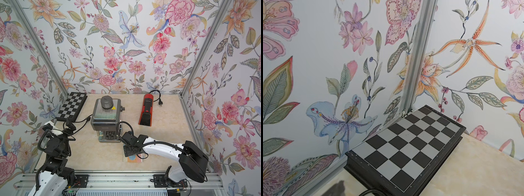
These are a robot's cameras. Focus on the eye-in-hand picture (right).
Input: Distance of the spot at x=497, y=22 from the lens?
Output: Around 47.1 cm.
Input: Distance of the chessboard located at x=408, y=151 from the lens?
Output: Around 44.6 cm.
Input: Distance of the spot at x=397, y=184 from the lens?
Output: Around 37.0 cm.
